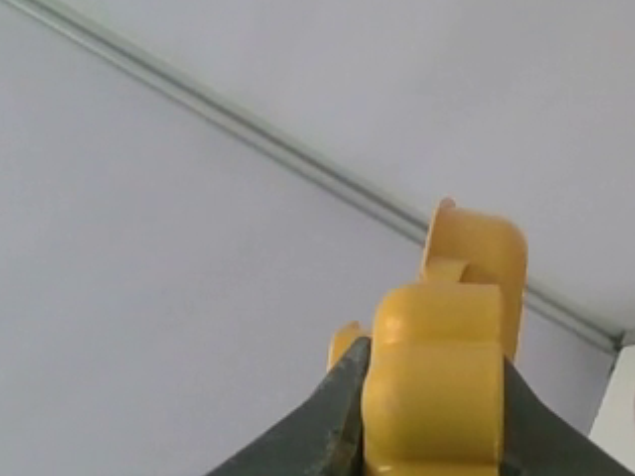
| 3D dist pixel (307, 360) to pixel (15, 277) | 32.9 centimetres |
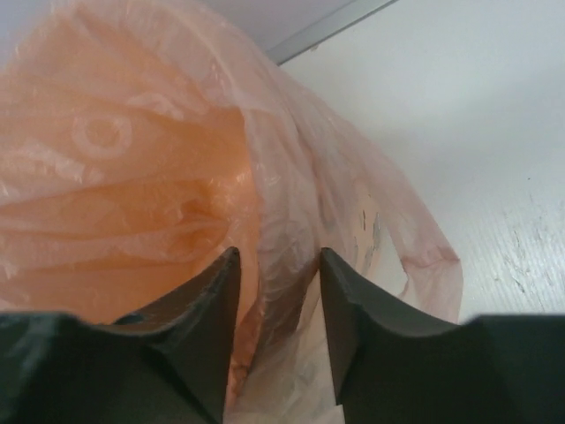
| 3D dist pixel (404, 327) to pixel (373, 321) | 0.6 centimetres |
